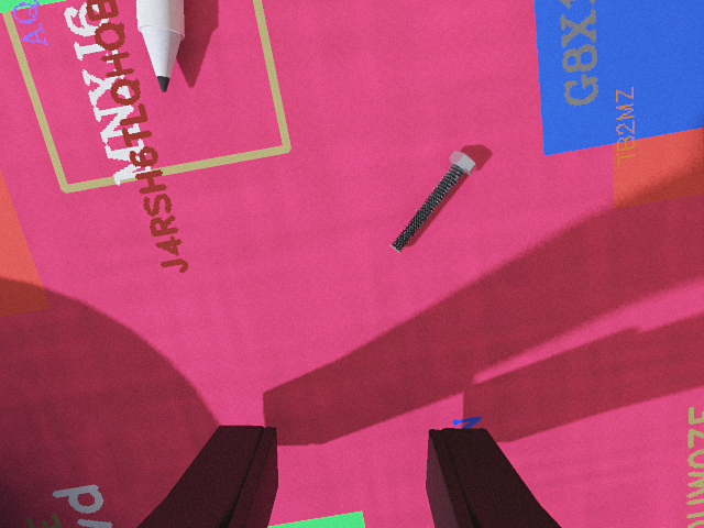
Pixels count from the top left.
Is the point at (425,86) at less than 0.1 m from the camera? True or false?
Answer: true
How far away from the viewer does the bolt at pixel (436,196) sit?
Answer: 0.073 m
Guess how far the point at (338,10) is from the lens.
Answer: 0.069 m
